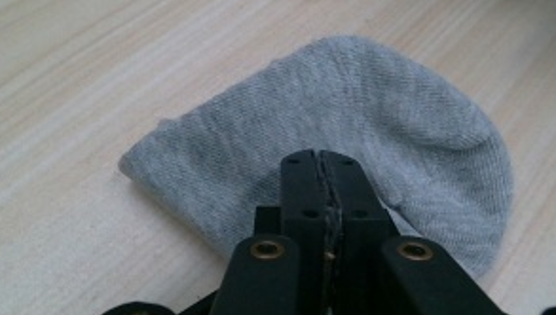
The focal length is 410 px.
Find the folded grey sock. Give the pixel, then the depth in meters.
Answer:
(355, 129), 0.105 meters

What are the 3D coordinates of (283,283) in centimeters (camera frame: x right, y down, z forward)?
(0.1, 1.9, 6.1)

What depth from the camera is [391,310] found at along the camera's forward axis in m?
0.065

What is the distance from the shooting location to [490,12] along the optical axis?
6.44 inches

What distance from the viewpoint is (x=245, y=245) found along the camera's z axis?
0.229 feet

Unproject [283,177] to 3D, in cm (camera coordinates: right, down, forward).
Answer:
(0.1, 0.4, 8.6)

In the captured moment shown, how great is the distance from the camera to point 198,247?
0.330 feet

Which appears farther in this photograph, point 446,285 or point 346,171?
point 346,171

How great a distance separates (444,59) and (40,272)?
14.4 cm

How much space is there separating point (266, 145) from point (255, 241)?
34 mm

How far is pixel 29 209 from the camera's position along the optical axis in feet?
0.368

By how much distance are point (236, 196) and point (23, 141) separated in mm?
72

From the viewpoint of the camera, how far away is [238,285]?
61mm

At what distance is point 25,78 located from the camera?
13.3cm

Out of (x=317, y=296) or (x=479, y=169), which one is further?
(x=479, y=169)

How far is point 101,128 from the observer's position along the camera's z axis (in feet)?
0.414

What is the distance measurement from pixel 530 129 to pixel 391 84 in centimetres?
6.4
